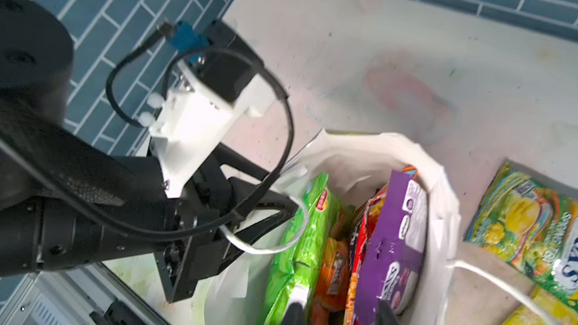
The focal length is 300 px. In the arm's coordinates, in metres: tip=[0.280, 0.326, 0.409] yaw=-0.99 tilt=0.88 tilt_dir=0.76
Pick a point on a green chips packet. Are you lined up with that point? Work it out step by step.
Green chips packet: at (298, 251)
Spot straight below the gripper: (376, 290)
Offset right in the picture ≈ -0.077 m
Offset up in the picture ≈ 0.032 m
Picture right, in the arm's axes = (cos(yaw), sin(yaw)) = (cos(-0.99), sin(-0.99)) = (0.549, -0.836)
Picture up, in the arm's axes = (-sin(yaw), cos(yaw)) = (0.836, 0.549)
Move = offset right × picture right + offset up × picture up = -0.077 × (0.549, -0.836) + 0.032 × (0.836, 0.549) = (-0.016, 0.082) m
New position = tip + move = (0.280, 0.326) + (-0.016, 0.082) = (0.264, 0.408) m
Distance to move = √((-0.016)² + 0.082²) = 0.084 m
Lined up (within 0.02 m)? 0.084 ≥ 0.02, so no
